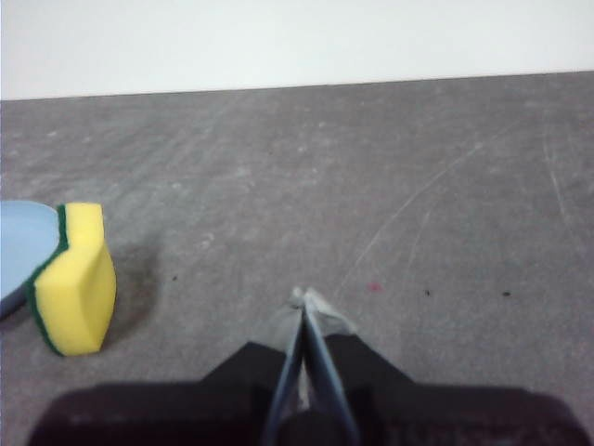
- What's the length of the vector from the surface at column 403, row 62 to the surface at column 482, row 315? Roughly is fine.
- Estimated: 56 cm.
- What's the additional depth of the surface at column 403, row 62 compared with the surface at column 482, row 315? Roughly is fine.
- Just about 44 cm.
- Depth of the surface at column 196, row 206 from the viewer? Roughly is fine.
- 43 cm or so.
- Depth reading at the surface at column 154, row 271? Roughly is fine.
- About 35 cm.
